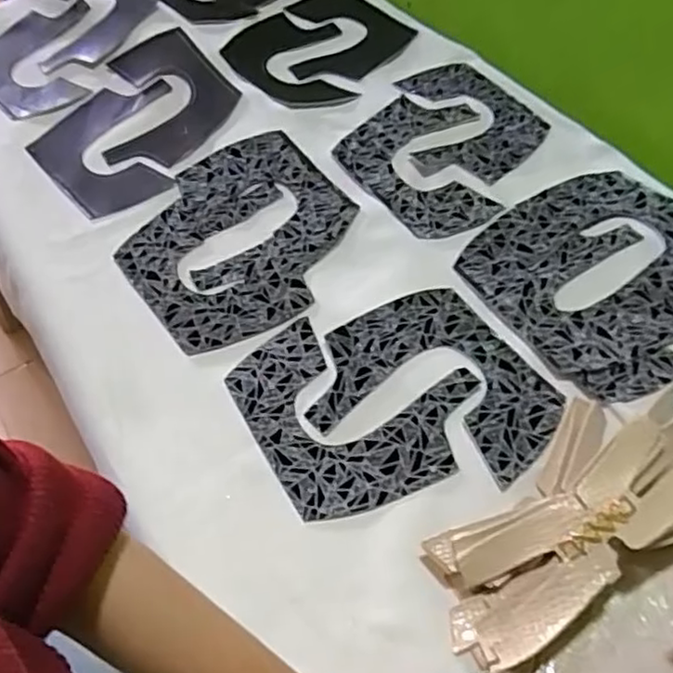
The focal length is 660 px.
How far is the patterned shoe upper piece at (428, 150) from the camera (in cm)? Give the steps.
Opposite edges: (502, 87), (390, 212)
True size ≈ 18.7 cm
Apparent size = √((502 - 390)² + (212 - 87)²) = 168 px
Distance = focal length × true size / apparent size = 660 × 18.7 / 168 = 73.5 cm
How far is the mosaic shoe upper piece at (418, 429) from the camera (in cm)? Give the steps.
Opposite edges: (263, 454), (556, 388)
True size ≈ 26.0 cm
Apparent size = √((556 - 263)² + (454 - 388)²) = 300 px
Distance = focal length × true size / apparent size = 660 × 26.0 / 300 = 57.2 cm
